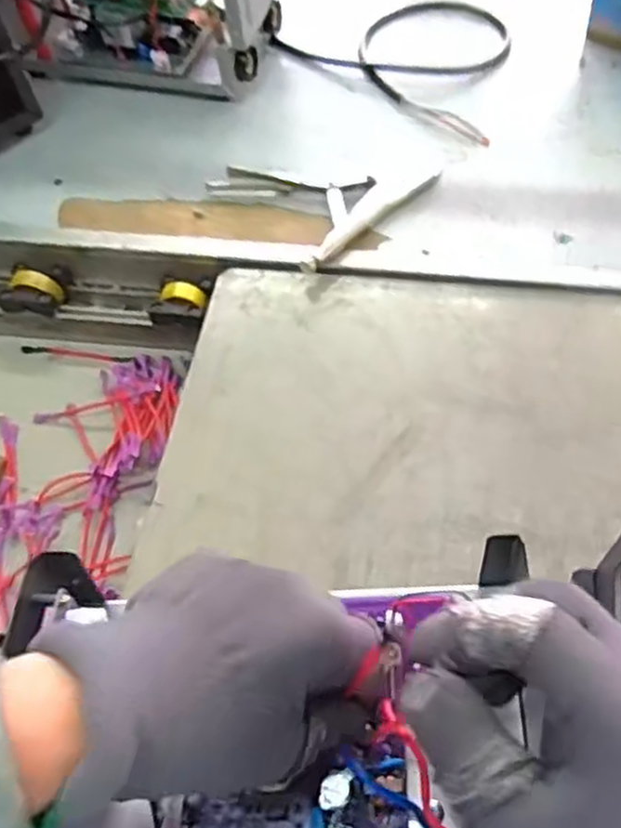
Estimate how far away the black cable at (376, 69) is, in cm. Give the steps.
Opposite edges: (271, 39), (489, 141)
True size ≈ 29.0 cm
Size in the image = √((489 − 271)² + (141 − 39)²) = 241 px
Focal length ≈ 740 px
Distance = focal length × true size ÷ size in the image = 740 × 29.0 ÷ 241 = 89.0 cm
